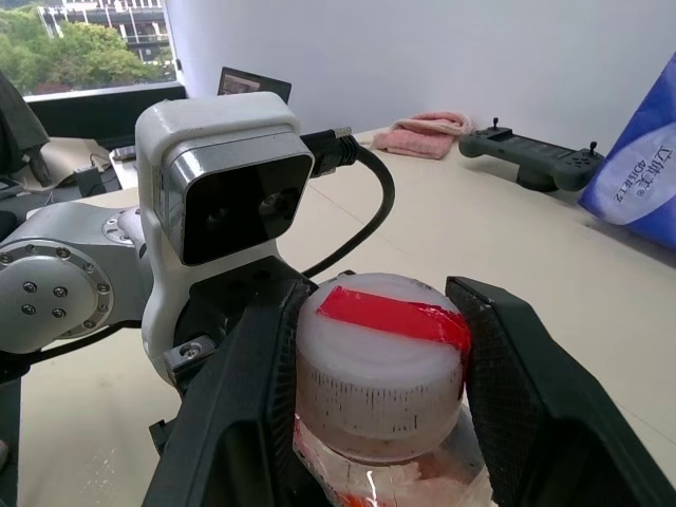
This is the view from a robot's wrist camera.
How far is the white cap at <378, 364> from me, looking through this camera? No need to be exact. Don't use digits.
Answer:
eight centimetres
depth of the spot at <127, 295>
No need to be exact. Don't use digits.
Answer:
twenty-one centimetres
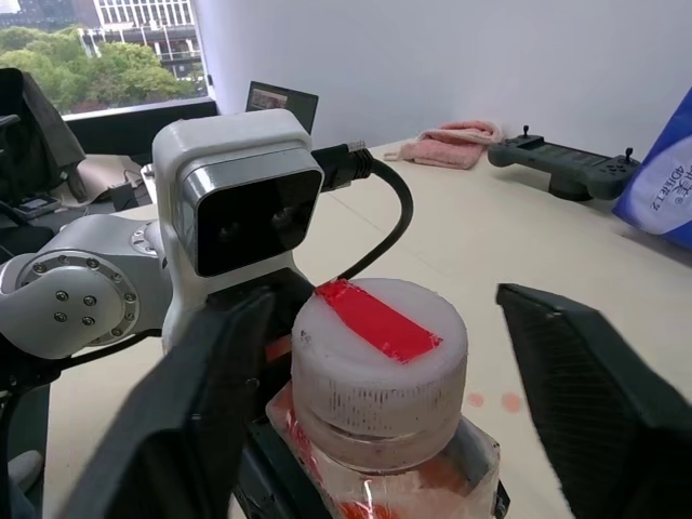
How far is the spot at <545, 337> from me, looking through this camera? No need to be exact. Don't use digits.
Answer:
eight centimetres
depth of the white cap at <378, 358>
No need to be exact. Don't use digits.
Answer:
nine centimetres
